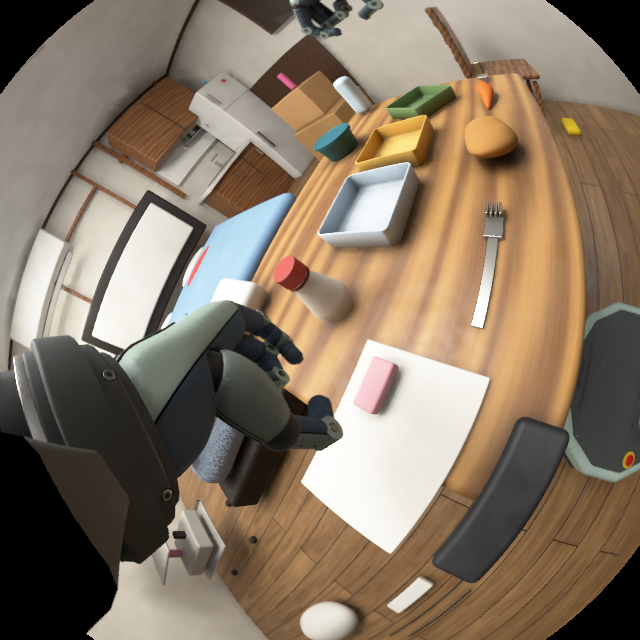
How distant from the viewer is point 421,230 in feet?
0.82

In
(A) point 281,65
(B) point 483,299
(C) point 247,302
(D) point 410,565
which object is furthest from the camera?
(A) point 281,65

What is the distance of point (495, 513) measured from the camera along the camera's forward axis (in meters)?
0.09

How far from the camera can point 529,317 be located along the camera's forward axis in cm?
14.2

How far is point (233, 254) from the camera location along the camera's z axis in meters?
1.13

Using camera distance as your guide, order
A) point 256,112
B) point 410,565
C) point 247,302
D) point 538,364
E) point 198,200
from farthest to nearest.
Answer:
point 198,200, point 256,112, point 410,565, point 247,302, point 538,364

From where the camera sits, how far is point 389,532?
141 millimetres

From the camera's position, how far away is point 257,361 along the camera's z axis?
0.472 feet

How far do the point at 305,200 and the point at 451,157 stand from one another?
1.058 ft

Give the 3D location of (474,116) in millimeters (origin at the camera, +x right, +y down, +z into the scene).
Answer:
(274, -361, 240)

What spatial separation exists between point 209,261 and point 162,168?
205.3 centimetres

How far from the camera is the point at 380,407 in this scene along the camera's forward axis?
19.8 centimetres

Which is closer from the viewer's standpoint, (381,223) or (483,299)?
(483,299)

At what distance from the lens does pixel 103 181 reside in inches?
64.75

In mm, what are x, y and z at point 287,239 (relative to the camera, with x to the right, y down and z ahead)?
(-66, -163, 456)

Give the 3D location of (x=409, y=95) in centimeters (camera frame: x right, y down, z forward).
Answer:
(21.5, -54.0, 35.3)

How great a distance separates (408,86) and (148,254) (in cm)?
320.1

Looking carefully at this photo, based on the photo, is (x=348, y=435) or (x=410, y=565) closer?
(x=348, y=435)

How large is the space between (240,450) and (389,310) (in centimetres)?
125.3

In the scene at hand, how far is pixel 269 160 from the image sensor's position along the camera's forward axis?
2488 mm

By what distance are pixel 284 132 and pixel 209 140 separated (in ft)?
3.52

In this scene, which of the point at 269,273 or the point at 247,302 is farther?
the point at 269,273

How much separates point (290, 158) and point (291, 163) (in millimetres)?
73
